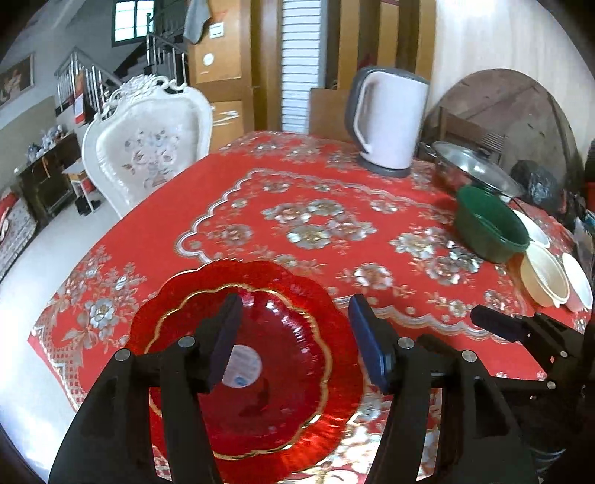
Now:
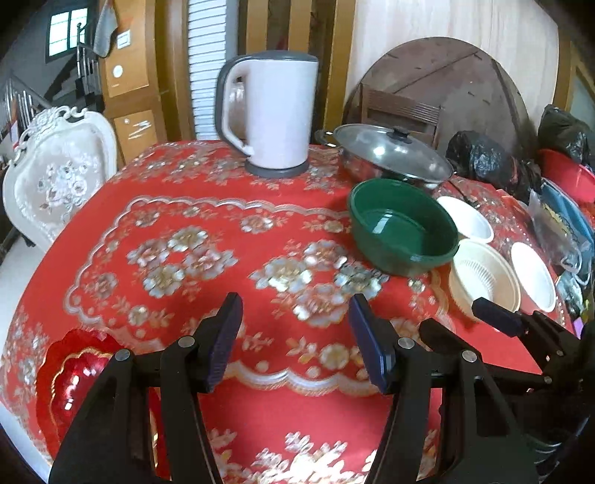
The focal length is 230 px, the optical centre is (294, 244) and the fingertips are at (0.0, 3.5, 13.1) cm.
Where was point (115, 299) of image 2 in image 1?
[254, 247]
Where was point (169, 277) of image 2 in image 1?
[315, 234]
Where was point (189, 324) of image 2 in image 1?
[343, 273]
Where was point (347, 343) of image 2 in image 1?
[464, 300]
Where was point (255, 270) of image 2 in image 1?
[393, 239]
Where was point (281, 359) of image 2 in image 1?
[423, 305]
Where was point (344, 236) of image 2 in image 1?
[450, 227]
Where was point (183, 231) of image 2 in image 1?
[319, 201]
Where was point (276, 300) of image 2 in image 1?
[412, 262]
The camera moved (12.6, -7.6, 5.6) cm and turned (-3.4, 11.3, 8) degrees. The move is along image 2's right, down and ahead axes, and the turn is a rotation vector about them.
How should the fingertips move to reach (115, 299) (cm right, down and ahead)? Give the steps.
In image 1: (254, 247)
Lens distortion: too large to triangulate
Depth by eye ≈ 23.1 cm
Right of the camera ≈ -23.8 cm
Down from the camera ≈ 7.3 cm
Offset = (right, down, depth) - fingertips = (-23.8, 7.3, 23.1) - (0.0, 3.5, 13.1) = (-23.8, 3.8, 10.0) cm
Between the fingers? no
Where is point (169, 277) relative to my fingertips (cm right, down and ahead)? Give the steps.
In image 1: (315, 234)
Lens distortion: too large to triangulate
Depth by eye ≈ 26.6 cm
Right of the camera ≈ -16.3 cm
Down from the camera ≈ 4.3 cm
Offset = (right, down, depth) - fingertips = (-16.3, 4.3, 26.6) - (0.0, 3.5, 13.1) = (-16.3, 0.8, 13.5) cm
Between the fingers? no
